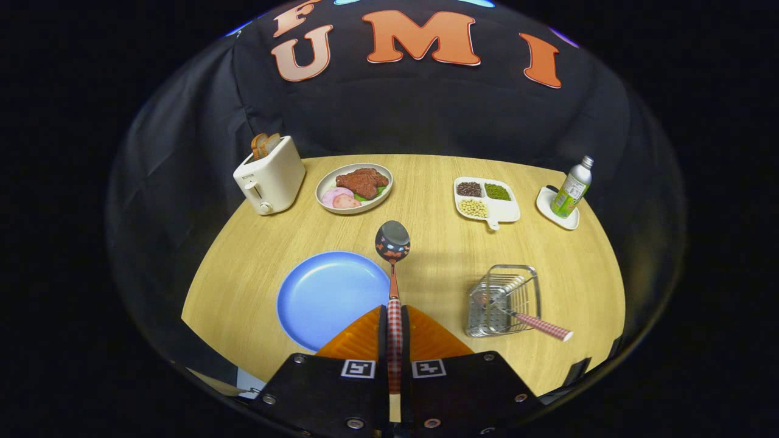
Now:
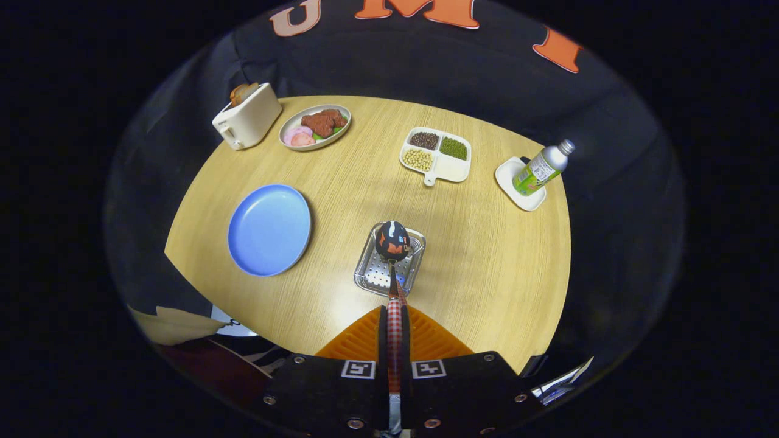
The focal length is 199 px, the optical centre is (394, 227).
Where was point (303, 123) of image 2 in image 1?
[339, 184]
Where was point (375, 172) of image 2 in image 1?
[438, 227]
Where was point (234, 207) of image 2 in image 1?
[277, 281]
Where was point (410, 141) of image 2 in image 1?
[458, 192]
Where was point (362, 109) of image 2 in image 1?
[394, 167]
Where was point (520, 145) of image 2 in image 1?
[540, 175]
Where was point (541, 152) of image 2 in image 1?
[570, 173]
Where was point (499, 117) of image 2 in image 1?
[513, 155]
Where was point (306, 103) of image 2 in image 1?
[330, 163]
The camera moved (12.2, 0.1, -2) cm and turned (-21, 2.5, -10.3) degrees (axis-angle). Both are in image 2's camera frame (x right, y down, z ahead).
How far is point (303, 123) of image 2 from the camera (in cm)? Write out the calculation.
Match in image 1: (339, 184)
Lens distortion: too large to triangulate
Depth ≈ 42.3 cm
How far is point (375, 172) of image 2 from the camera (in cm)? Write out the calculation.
Match in image 1: (438, 227)
Lens distortion: too large to triangulate
Depth ≈ 39.5 cm
